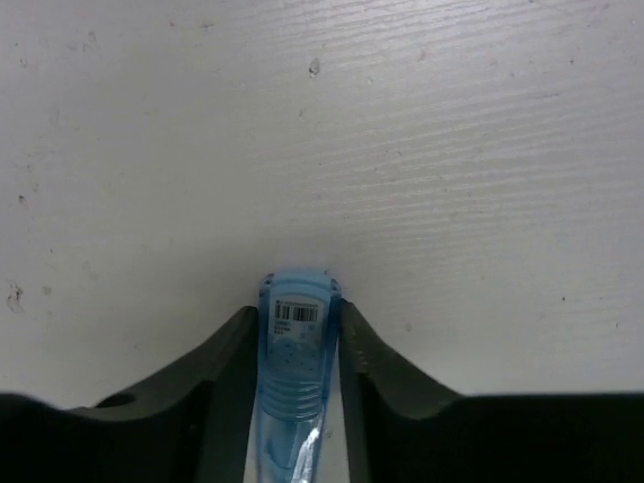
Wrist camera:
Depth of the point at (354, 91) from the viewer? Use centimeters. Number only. 13.5
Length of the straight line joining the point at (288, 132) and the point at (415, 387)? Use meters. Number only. 0.088
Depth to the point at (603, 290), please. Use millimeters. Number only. 145
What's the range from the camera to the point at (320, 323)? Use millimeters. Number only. 141
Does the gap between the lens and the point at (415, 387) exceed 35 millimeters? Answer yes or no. yes
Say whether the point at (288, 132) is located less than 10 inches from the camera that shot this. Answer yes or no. yes
